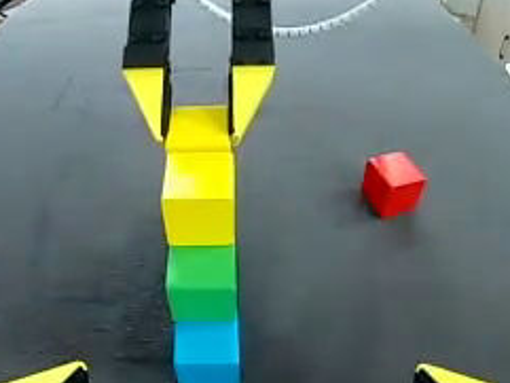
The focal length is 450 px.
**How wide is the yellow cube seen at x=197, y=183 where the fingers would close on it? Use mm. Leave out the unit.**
30

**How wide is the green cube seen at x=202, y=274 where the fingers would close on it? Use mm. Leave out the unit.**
30

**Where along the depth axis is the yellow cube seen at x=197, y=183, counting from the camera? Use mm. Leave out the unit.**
192

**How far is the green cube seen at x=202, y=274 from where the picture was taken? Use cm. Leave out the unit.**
19.4

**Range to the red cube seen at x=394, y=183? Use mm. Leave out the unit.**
279

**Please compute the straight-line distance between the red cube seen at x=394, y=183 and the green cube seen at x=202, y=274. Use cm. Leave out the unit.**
15.0

